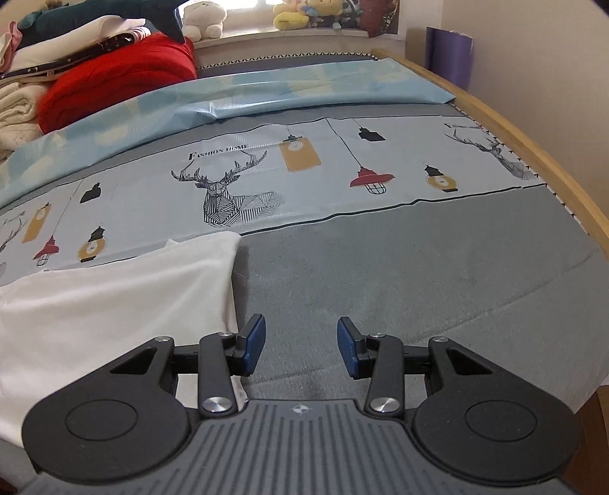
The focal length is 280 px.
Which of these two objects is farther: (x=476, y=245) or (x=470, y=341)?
(x=476, y=245)

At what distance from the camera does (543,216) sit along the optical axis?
1.248 feet

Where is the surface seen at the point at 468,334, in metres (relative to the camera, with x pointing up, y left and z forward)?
(-0.086, -0.181, 0.264)

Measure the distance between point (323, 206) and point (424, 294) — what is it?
185mm

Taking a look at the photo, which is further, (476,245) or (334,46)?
(334,46)

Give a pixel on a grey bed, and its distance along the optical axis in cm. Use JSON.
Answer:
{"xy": [419, 286], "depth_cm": 30.8}

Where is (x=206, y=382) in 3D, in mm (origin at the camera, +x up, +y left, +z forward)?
(-33, 25, 66)

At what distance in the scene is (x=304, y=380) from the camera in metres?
0.247

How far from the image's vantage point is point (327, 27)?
1042 millimetres

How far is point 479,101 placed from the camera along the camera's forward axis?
641 millimetres

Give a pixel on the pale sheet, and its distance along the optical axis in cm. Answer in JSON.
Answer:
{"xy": [305, 179], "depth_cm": 44.4}

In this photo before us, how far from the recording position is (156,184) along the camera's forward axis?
0.464m

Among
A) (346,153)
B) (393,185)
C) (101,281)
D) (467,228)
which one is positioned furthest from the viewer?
(346,153)

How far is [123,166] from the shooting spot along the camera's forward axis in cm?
52.2

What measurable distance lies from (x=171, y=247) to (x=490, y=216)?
47.3cm

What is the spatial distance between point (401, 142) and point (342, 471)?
0.587 metres

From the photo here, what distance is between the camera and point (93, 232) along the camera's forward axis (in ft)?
1.288

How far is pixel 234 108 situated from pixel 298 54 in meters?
0.755

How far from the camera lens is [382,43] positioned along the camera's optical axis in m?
1.073
